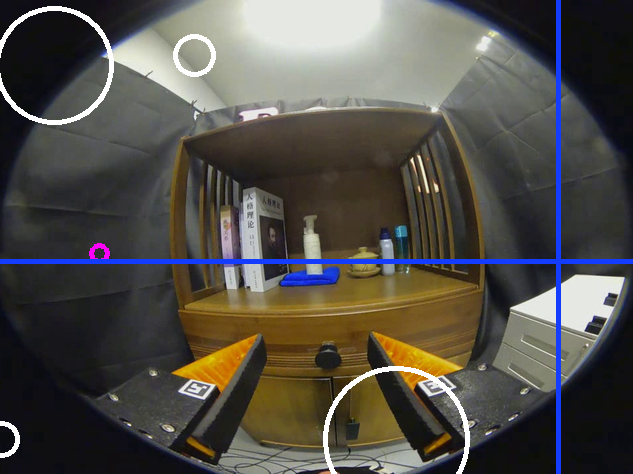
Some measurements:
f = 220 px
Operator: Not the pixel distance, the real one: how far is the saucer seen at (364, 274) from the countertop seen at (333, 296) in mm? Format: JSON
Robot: {"value_mm": 163}
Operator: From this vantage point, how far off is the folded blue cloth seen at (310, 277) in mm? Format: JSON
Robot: {"value_mm": 481}
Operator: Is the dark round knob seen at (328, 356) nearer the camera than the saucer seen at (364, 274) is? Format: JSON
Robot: {"value": true}
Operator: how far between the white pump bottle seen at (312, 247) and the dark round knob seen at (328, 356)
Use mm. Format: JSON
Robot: {"value_mm": 327}
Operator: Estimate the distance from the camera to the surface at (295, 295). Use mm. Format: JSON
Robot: {"value_mm": 390}
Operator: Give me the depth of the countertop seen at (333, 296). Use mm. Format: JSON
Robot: {"value_mm": 359}
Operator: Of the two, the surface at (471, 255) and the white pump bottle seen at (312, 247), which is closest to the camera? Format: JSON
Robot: {"value": "surface at (471, 255)"}
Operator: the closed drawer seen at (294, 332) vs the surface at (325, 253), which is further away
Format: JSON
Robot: {"value": "surface at (325, 253)"}
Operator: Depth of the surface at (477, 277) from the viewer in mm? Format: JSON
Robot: {"value_mm": 278}
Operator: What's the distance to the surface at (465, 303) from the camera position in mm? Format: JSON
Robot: {"value_mm": 262}
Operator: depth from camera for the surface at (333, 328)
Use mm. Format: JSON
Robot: {"value_mm": 275}
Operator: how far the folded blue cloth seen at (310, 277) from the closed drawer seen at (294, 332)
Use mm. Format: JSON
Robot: {"value_mm": 209}
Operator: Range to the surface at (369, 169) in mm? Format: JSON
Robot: {"value_mm": 625}
